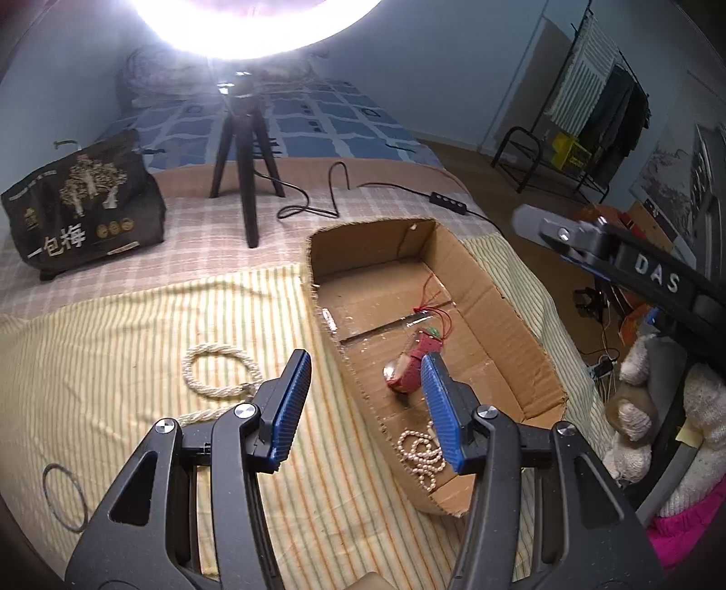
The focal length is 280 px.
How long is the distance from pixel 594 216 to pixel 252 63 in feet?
5.512

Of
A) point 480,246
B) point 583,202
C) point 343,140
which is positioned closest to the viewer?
point 480,246

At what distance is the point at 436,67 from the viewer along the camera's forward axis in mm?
1268

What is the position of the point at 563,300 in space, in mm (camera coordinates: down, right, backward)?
(57, 849, -968)

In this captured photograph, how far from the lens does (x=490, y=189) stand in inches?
56.24

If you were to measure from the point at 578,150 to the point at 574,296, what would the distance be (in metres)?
1.321

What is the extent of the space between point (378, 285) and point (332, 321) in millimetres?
70

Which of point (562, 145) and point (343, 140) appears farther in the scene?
point (562, 145)

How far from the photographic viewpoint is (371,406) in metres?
0.167

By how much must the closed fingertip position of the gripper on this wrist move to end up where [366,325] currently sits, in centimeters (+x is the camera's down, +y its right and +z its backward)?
(0.3, 0.3, -14.1)

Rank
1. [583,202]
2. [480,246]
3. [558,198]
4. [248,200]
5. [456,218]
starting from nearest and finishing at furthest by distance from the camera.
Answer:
[248,200] → [480,246] → [456,218] → [558,198] → [583,202]

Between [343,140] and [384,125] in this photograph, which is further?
[384,125]

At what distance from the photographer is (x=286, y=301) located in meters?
0.272

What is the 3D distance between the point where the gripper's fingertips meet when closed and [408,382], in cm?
8.5

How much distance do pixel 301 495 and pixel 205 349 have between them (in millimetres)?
149

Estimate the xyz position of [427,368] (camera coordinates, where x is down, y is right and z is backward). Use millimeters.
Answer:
(33, 26, -110)

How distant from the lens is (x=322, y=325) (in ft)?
0.694

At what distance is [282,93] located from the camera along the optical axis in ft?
2.644

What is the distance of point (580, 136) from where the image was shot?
1467mm

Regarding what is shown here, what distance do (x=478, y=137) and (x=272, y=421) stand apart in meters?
2.249

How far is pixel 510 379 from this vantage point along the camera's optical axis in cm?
26.0

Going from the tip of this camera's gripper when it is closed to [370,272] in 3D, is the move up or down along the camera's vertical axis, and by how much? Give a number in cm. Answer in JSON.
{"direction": "up", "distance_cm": 5.0}

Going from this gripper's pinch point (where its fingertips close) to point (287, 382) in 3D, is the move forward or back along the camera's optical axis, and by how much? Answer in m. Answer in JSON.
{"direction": "back", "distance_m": 0.042}

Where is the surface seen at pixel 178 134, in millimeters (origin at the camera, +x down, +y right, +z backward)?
(-361, -439, -483)

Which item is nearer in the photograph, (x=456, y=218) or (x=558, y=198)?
(x=456, y=218)

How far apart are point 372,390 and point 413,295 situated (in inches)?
4.72

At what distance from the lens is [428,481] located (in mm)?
185
